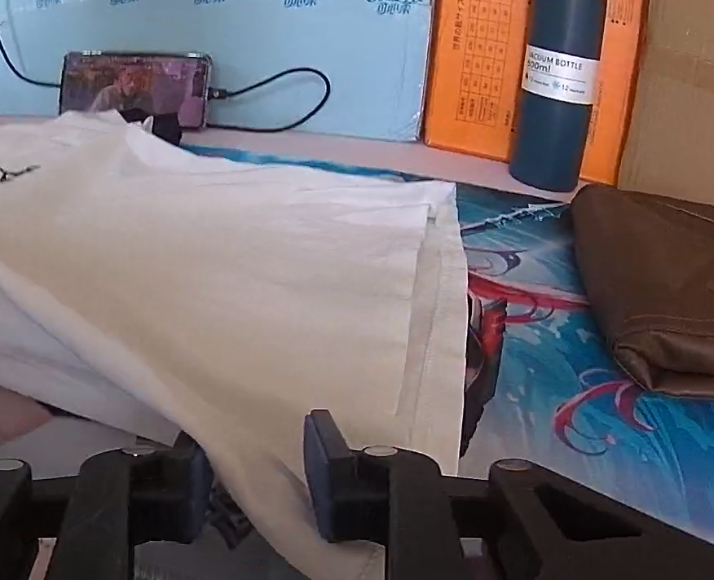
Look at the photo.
> Taking pixel [569, 573] as the reference, how far behind it is pixel [363, 134] in depth (metres)?
0.528
> For this image, is pixel [394, 10] less than 0.32 metres away from the camera? Answer yes or no.
no
> Could you estimate how far pixel [705, 180] is from the camera (metres)?
0.478
> Between pixel [394, 10] and pixel [93, 485], what's the distance (metres)?
0.545
> Could you estimate how far pixel [433, 438] is from the camera (metres)?
0.188
